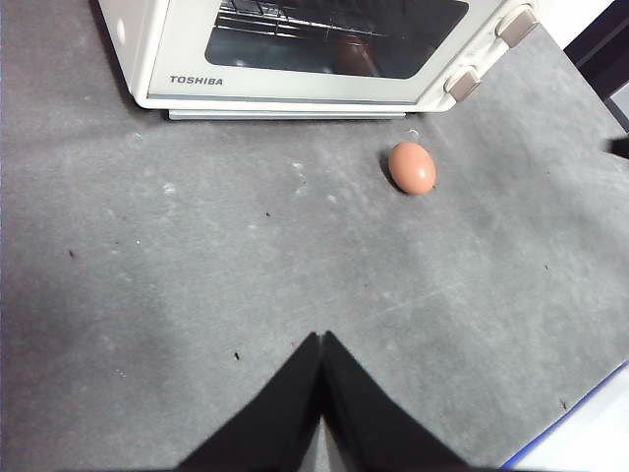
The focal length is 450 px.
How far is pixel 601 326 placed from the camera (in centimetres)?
51.9

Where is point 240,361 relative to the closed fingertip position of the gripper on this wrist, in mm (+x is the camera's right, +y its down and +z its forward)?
(-56, 55, 178)

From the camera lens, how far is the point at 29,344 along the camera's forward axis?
0.820 ft

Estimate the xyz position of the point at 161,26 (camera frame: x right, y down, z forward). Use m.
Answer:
(-0.100, -0.132, 0.281)

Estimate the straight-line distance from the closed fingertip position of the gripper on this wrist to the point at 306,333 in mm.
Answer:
217

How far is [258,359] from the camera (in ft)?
1.010

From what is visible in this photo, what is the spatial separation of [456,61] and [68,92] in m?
0.356

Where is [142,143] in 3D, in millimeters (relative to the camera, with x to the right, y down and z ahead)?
(-141, -73, 351)

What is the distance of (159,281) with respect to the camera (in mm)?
302

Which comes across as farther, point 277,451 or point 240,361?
point 240,361

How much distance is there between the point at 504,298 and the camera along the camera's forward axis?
46.4 centimetres

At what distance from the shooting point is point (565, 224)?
59.8cm

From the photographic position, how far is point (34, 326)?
25.5cm

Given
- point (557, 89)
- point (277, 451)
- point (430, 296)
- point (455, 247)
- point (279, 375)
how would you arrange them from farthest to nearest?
point (557, 89), point (455, 247), point (430, 296), point (279, 375), point (277, 451)

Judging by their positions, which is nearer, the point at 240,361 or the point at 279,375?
the point at 279,375

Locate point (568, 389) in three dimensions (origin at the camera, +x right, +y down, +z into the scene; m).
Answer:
(0.241, 0.150, 0.439)

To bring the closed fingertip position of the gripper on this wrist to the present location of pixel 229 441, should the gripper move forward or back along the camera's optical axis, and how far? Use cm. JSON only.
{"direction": "back", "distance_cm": 4.9}

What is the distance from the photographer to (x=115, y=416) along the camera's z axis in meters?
0.253

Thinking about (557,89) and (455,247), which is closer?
(455,247)

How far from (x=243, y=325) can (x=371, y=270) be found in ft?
0.434

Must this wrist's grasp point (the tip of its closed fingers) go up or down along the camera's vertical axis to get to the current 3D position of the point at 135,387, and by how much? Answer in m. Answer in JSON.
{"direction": "down", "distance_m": 0.060}

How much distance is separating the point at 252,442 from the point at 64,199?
0.933 feet

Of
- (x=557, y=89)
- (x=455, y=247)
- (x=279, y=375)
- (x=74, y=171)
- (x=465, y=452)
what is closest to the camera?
(x=279, y=375)

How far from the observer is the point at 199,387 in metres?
0.281

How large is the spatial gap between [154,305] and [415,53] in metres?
0.320

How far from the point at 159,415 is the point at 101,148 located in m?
0.195

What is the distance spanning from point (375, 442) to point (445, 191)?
467 millimetres
